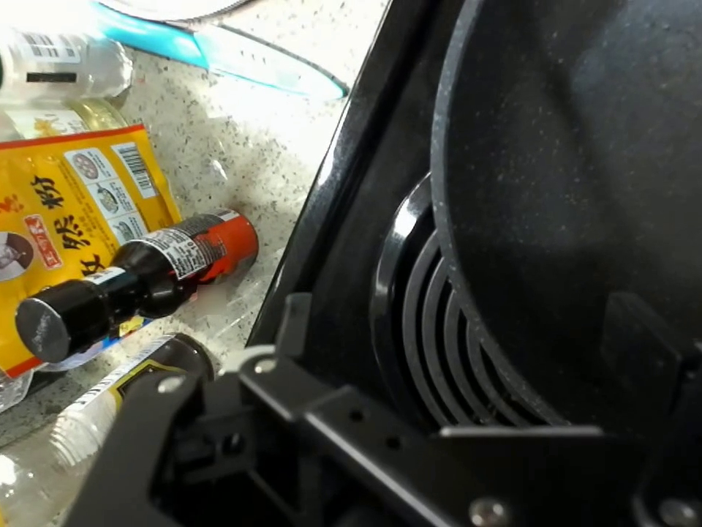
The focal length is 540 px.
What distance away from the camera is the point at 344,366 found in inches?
13.24

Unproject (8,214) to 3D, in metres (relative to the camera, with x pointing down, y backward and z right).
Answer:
(-0.026, -0.290, -0.182)

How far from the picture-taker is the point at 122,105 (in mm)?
389

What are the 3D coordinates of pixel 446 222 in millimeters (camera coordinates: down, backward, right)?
(-16, -208, 37)

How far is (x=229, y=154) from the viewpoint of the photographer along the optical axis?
37.1 cm

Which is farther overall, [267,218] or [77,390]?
[77,390]

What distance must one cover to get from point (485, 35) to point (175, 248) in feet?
0.672

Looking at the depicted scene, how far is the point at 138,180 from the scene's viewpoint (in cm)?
37.0

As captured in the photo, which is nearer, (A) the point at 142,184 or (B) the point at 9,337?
(B) the point at 9,337

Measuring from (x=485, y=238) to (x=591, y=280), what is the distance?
0.054 meters

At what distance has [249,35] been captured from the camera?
33.9 centimetres

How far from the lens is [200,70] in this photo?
1.177 feet

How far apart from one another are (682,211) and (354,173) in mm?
153

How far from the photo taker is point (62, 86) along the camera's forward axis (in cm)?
33.2

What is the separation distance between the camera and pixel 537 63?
21.0 cm

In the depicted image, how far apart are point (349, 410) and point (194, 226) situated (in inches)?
10.54

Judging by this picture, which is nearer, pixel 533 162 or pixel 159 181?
pixel 533 162
